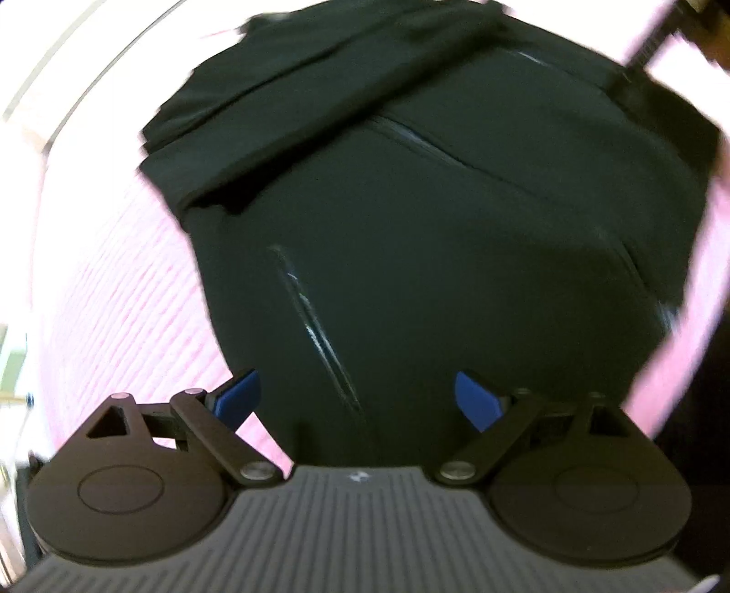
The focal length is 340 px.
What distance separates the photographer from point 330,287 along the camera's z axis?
237mm

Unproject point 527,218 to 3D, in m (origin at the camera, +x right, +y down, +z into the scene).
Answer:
(0.113, -0.058, 0.211)

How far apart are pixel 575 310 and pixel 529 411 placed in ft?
0.461

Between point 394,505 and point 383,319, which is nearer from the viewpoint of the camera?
point 394,505

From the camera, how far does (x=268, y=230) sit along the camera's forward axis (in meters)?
0.267

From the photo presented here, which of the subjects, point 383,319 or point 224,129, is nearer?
point 383,319

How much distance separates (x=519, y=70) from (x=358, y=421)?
34.0 cm

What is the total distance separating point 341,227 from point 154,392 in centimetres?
23.5

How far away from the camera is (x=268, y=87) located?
334mm

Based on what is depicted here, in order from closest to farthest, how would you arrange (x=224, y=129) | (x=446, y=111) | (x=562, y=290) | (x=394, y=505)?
(x=394, y=505) < (x=562, y=290) < (x=446, y=111) < (x=224, y=129)

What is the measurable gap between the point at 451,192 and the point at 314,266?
0.369 feet

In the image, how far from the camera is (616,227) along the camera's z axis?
0.187 metres

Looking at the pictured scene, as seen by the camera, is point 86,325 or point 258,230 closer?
point 258,230

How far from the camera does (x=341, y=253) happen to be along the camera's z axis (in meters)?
0.241

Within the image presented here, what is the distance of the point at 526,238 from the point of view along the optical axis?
20.8 cm

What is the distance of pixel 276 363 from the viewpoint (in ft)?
0.779

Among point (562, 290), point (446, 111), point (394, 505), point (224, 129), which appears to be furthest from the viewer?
point (224, 129)

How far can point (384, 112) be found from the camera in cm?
26.7

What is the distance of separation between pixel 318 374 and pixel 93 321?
35.9 centimetres

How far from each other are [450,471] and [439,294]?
0.525ft

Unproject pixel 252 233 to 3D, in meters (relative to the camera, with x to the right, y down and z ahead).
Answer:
(-0.093, -0.058, 0.272)

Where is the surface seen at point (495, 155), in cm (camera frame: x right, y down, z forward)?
(10.0, -11.2, 22.8)

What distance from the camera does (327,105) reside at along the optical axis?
28.8cm
